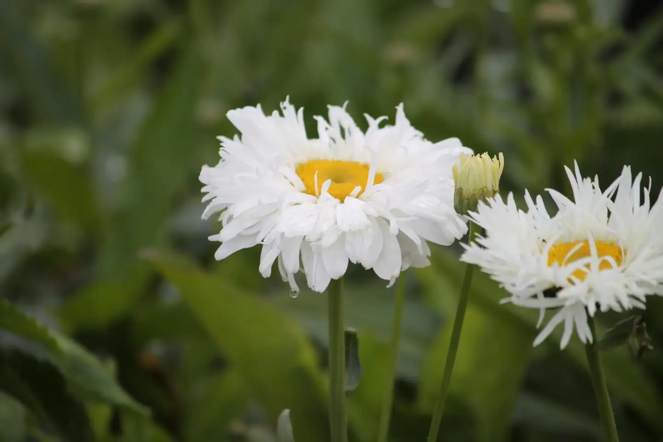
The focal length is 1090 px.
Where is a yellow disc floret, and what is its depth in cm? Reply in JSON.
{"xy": [337, 176], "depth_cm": 36.9}
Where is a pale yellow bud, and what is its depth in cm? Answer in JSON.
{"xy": [476, 180], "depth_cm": 33.0}
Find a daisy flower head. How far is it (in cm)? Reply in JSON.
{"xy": [331, 193], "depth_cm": 35.2}
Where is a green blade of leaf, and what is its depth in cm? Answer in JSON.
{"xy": [352, 360], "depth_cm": 36.6}
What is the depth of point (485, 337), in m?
0.540
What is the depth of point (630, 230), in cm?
32.8
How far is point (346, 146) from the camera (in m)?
0.386
